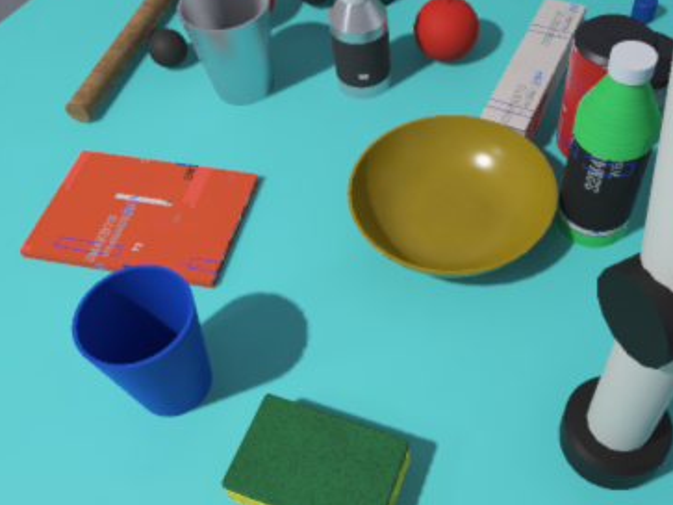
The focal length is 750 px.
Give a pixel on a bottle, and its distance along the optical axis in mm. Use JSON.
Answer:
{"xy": [610, 149], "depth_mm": 519}

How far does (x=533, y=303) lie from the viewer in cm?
58.6

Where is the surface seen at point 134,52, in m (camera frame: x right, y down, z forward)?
(-0.211, -0.210, 0.804)

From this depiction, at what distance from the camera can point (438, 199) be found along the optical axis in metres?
0.653

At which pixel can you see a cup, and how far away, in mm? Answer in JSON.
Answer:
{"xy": [232, 49], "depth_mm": 688}

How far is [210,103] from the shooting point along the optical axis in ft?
2.501

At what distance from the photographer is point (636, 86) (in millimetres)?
491

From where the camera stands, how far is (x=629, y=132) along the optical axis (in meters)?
0.508

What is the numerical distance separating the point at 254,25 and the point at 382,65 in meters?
0.127

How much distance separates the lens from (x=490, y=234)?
0.624 m

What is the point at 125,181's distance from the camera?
69.8cm

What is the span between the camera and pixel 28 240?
66.8 centimetres

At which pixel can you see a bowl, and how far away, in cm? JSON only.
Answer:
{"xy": [451, 195], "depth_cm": 65.4}

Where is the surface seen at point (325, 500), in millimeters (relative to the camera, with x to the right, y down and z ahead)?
(-6, 157, 484)
